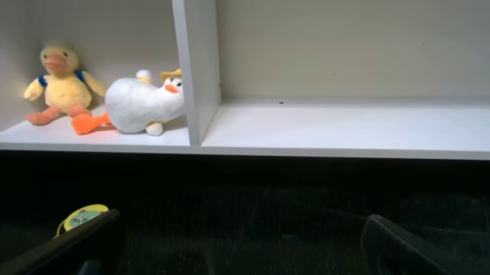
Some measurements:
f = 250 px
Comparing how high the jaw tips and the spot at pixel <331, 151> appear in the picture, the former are lower.
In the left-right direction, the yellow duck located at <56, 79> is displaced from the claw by 0.307 meters to the left.
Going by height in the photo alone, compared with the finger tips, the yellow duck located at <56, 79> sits higher.
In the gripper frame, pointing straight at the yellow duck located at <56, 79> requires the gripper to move down.
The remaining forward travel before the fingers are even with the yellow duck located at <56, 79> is 0.319 meters.
